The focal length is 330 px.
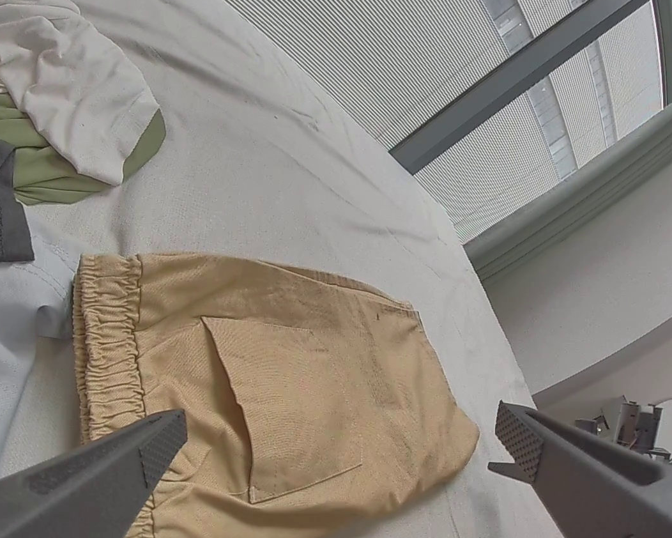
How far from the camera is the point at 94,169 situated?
0.20 m

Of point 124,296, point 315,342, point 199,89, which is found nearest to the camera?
point 124,296

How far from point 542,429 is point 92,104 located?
32.9 centimetres

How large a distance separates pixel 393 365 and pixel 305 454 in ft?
0.67

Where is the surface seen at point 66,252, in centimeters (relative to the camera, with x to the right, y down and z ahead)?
(-16.6, -0.8, 16.9)

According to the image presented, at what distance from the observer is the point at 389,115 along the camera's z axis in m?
1.31

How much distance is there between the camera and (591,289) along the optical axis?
5.327ft

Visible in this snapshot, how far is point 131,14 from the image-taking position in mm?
336

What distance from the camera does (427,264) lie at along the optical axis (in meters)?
0.78

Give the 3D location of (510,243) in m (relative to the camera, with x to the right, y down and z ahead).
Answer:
(1.004, -0.139, 1.766)

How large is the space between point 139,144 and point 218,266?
0.490 feet

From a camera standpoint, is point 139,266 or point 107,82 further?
point 107,82

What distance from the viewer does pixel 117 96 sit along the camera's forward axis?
22.9cm

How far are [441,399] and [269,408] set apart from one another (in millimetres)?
311

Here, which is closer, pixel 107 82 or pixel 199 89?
pixel 107 82

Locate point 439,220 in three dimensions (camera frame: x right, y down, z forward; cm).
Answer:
(42.5, -19.7, 131.0)

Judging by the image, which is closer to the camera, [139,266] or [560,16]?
[139,266]

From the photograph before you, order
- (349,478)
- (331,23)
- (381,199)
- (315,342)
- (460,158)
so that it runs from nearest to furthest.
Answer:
(349,478) < (315,342) < (381,199) < (331,23) < (460,158)

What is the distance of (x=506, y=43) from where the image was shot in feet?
3.62

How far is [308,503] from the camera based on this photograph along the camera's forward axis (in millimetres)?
174

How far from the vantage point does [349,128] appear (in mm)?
958

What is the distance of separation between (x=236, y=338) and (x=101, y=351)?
9.4 centimetres

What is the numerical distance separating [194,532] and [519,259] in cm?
211.5
